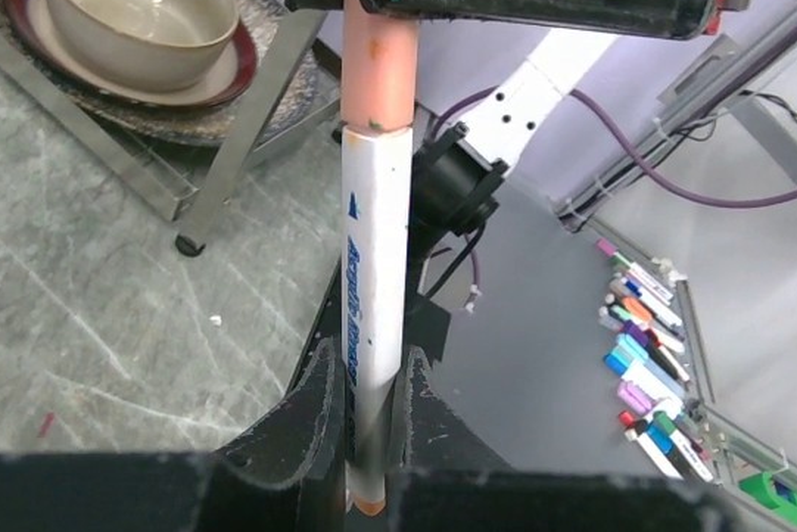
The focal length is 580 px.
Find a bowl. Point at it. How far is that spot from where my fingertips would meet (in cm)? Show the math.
Where the fingertips would meet: pixel (381, 356), depth ~ 14.9 cm
Bowl: pixel (143, 11), depth ~ 49.7 cm
Forward = object depth - fingertip depth = 49.7 - 14.9 = 34.8 cm
Right of the fingertips ~ -22.1 cm
Down from the fingertips ~ -25.9 cm
Total distance = sqrt(forward**2 + right**2 + down**2) = sqrt(34.8**2 + (-22.1)**2 + (-25.9)**2) = 48.7 cm
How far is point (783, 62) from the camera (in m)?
0.662
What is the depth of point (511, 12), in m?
0.098
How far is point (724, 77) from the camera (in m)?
0.702
